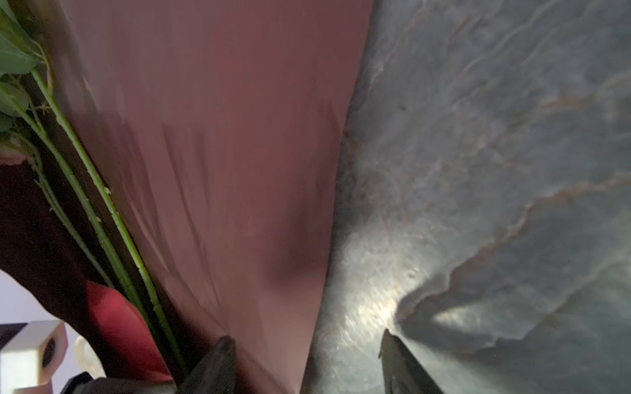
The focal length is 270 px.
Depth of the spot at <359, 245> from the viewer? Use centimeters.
10.0 centimeters.
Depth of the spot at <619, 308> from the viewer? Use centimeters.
6.5 centimeters.
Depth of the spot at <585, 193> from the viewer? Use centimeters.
6.2 centimeters.
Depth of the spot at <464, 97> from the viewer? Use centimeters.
6.9 centimeters.
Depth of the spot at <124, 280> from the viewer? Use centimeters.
25.8 centimeters.
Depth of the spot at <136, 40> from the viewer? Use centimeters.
13.8 centimeters.
